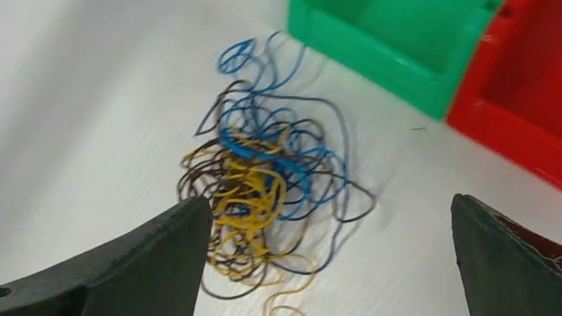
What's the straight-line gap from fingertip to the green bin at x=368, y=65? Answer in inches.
Measured at the fingertips, my distance to the green bin at x=368, y=65 is 6.6 inches.

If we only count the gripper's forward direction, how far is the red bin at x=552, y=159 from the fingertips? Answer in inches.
The red bin at x=552, y=159 lies ahead of the gripper tips, along the gripper axis, by 3.0 inches.

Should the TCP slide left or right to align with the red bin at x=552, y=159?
To bring the tool in line with the red bin at x=552, y=159, nudge it right.

